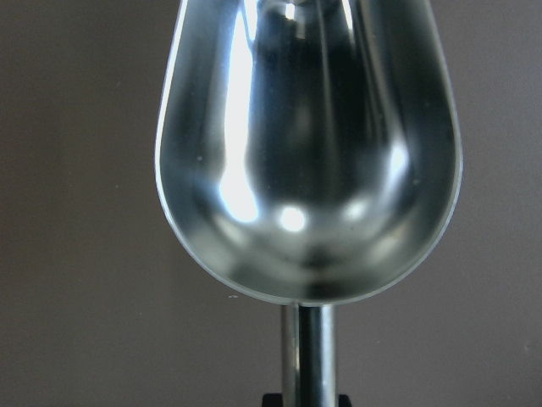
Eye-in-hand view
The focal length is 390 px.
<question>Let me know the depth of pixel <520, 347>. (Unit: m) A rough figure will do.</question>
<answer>0.25 meters</answer>
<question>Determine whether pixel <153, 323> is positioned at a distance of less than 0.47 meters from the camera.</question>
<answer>yes</answer>
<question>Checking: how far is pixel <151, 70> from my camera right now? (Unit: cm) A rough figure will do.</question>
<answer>22 centimeters</answer>
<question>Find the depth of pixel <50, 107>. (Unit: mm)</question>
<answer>227 millimeters</answer>
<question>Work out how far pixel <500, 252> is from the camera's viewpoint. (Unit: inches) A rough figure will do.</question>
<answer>9 inches</answer>
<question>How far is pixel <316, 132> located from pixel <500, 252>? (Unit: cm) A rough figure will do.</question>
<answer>17 centimeters</answer>
